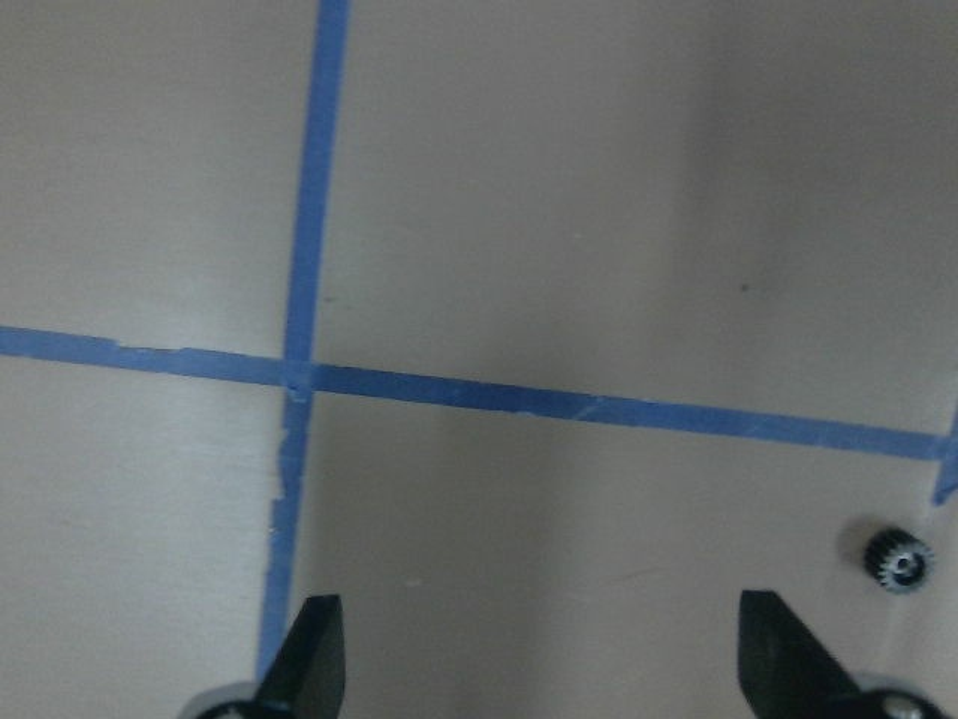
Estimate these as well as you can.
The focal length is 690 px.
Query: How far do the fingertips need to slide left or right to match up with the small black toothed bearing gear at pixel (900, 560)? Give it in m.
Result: 0.15 m to the right
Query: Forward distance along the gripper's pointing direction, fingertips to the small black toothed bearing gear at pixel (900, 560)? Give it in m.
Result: 0.10 m
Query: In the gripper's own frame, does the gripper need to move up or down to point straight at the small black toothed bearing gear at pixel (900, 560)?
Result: down
